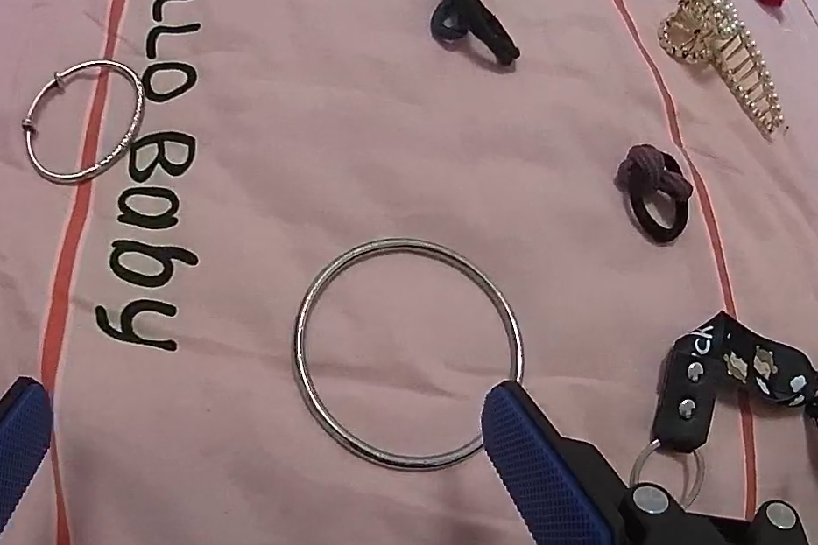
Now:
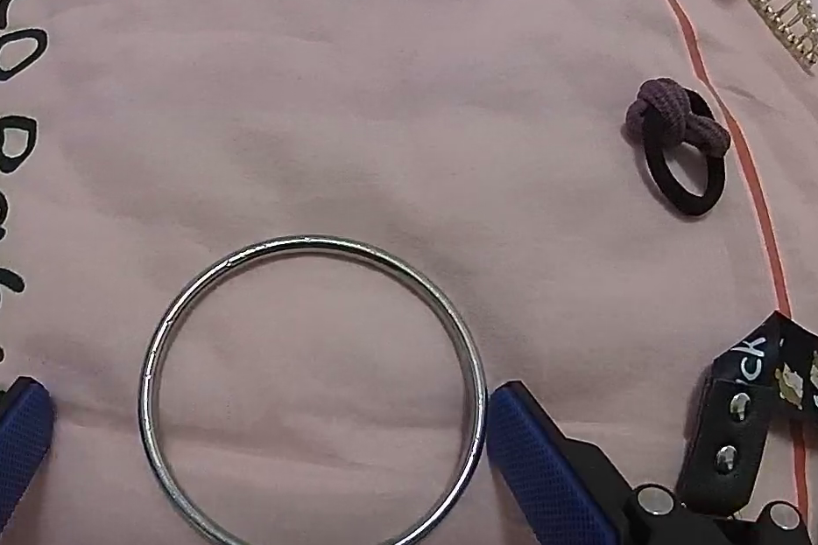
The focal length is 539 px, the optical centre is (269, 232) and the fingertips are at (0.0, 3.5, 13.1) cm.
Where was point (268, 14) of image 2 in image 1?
[373, 78]
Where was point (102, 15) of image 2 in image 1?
[242, 61]
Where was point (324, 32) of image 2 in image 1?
[415, 96]
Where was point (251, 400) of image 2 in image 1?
[372, 347]
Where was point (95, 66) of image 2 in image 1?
[241, 102]
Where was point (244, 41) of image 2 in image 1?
[357, 97]
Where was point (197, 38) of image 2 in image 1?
[321, 90]
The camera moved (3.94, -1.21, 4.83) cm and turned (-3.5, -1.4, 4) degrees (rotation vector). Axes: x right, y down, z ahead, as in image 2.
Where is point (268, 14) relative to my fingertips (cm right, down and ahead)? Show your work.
Same point in image 1: (373, 78)
Lens distortion: small
Without the rotation = (373, 78) rotated by (3.5, 1.4, -4) degrees = (376, 33)
Parallax in x = 376 - 268 = 108 px
Pixels from centre = 376 - 269 = 107 px
Depth = (focal length × move right - pixels from centre × move ahead) / parallax = (539 × 3.94 - 107 × 4.83) / 108 = (2123.66 - 516.81) / 108 = 1606.85 / 108 = 14.9 cm
Right of the camera ≈ 0.0 cm
Down from the camera ≈ -6.4 cm
From the fingertips = (right, down, depth) - fingertips = (0.0, -6.4, 14.9) - (0.0, 3.5, 13.1) = (0.0, -9.9, 1.8) cm
Is that point where the fingertips would close? no
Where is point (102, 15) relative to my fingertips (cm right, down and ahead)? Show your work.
Same point in image 1: (242, 61)
Lens distortion: too large to triangulate
Depth by eye ≈ 14.4 cm
Right of the camera ≈ -4.9 cm
Down from the camera ≈ -6.4 cm
From the fingertips = (right, down, depth) - fingertips = (-4.9, -6.4, 14.4) - (0.0, 3.5, 13.1) = (-4.9, -9.9, 1.3) cm
Is that point where the fingertips would close? no
